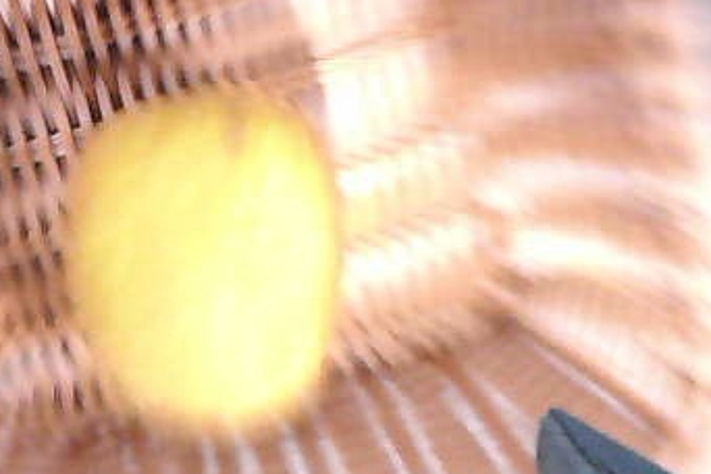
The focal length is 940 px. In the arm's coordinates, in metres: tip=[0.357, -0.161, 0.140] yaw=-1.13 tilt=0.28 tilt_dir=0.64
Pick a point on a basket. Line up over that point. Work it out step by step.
Basket: at (514, 134)
Going straight down, the gripper lands at: (240, 343)
Offset right in the picture ≈ 0.057 m
Offset up in the picture ≈ 0.039 m
Picture right, in the arm's axes = (cos(yaw), sin(yaw)) = (cos(-1.13), sin(-1.13)) = (0.427, -0.904)
Picture up, in the arm's axes = (-sin(yaw), cos(yaw)) = (0.904, 0.427)
Move = offset right * picture right + offset up * picture up = 0.057 * (0.427, -0.904) + 0.039 * (0.904, 0.427) = (0.060, -0.035) m
New position = tip + move = (0.357, -0.161) + (0.060, -0.035) = (0.417, -0.196) m
Length of the move = sqrt(0.060^2 + (-0.035)^2) = 0.069 m
Lined up before the move (within 0.02 m)? 0.069 >= 0.02, so no
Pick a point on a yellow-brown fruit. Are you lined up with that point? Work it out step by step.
Yellow-brown fruit: at (202, 258)
Going straight down, the gripper lands at: (240, 343)
Offset right in the picture ≈ -0.008 m
Offset up in the picture ≈ 0.017 m
Picture right, in the arm's axes = (cos(yaw), sin(yaw)) = (cos(-1.13), sin(-1.13)) = (0.427, -0.904)
Picture up, in the arm's axes = (-sin(yaw), cos(yaw)) = (0.904, 0.427)
Move = offset right * picture right + offset up * picture up = -0.008 * (0.427, -0.904) + 0.017 * (0.904, 0.427) = (0.012, 0.014) m
New position = tip + move = (0.357, -0.161) + (0.012, 0.014) = (0.369, -0.147) m
Length of the move = sqrt(0.012^2 + 0.014^2) = 0.018 m
Lined up (within 0.02 m)? 0.018 < 0.02, so yes
